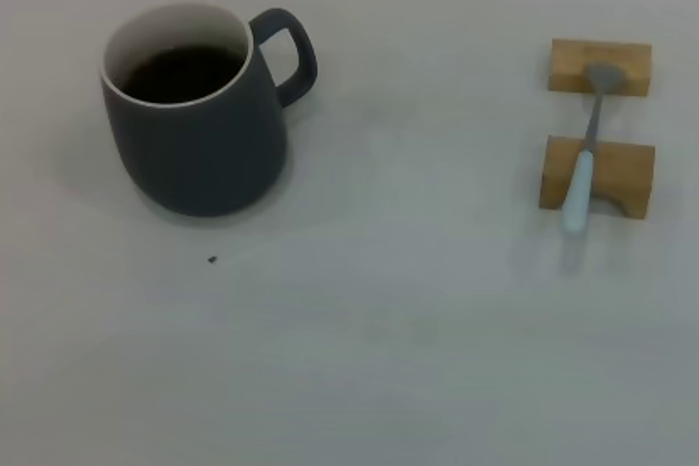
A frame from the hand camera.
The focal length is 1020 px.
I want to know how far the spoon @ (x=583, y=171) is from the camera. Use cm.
Maybe 55.6 cm.
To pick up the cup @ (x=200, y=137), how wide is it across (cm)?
Probably around 9.8 cm.
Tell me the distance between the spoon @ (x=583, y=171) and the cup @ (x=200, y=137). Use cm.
I'd say 20.4 cm.
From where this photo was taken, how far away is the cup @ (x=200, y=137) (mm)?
Roughly 536 mm from the viewpoint.
